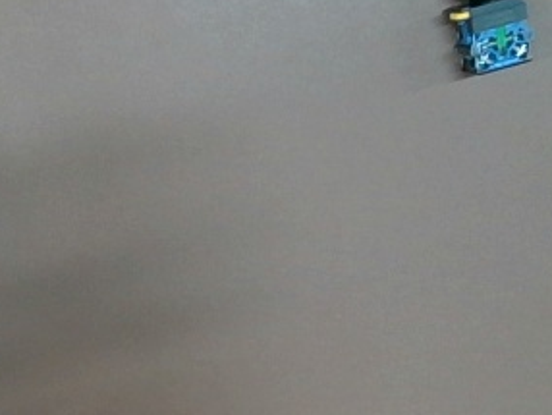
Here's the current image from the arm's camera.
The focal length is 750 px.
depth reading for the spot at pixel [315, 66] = 0.487 meters
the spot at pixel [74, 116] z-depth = 0.474 meters
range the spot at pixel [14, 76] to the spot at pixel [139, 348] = 0.200 meters
